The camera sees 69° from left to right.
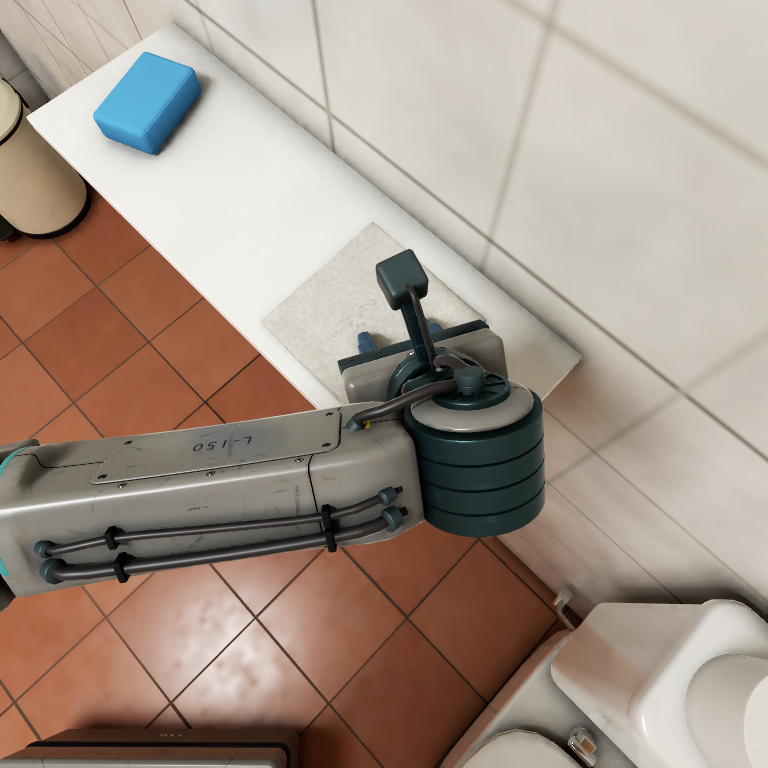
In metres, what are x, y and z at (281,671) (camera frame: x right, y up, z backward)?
(-0.232, -0.652, -1.273)

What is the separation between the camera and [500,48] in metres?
0.333

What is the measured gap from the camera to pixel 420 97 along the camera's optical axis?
0.419 metres

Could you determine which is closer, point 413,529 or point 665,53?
point 665,53

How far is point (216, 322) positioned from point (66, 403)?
1.465 feet

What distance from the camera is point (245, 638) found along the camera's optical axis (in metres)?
1.298

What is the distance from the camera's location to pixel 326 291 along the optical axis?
524 millimetres

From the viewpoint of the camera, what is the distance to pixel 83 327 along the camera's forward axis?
5.176 feet

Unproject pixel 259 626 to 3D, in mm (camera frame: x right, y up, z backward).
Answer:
(-289, -564, -1306)

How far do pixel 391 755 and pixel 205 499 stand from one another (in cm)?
121.0

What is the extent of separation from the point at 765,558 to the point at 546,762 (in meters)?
0.505

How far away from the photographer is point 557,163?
363 millimetres

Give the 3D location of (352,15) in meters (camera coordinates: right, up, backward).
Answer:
(-0.023, 0.269, -0.411)

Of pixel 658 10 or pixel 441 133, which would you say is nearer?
pixel 658 10

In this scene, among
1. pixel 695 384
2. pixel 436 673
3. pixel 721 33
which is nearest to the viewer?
pixel 721 33

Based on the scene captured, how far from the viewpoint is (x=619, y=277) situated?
395 millimetres

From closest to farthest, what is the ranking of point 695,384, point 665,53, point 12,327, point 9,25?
point 665,53, point 695,384, point 9,25, point 12,327

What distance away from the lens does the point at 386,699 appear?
4.103 ft

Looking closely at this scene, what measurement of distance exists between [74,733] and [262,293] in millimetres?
1163

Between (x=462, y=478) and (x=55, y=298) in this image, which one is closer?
(x=462, y=478)

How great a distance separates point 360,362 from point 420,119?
0.658 ft

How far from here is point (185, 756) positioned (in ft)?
3.325

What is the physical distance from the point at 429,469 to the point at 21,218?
1751 mm
